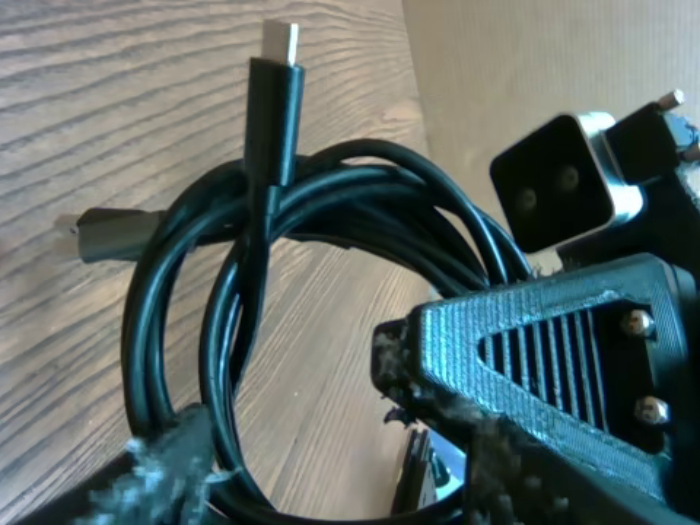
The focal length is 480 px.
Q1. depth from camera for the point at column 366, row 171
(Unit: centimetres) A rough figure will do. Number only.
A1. 11

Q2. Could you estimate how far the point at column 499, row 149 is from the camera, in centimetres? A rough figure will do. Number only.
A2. 80

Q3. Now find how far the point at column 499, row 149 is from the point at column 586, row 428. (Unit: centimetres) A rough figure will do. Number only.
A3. 76

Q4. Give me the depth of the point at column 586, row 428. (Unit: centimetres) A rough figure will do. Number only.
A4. 10

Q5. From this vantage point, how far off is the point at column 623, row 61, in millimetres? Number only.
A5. 694

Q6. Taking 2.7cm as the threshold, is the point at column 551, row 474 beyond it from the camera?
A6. yes

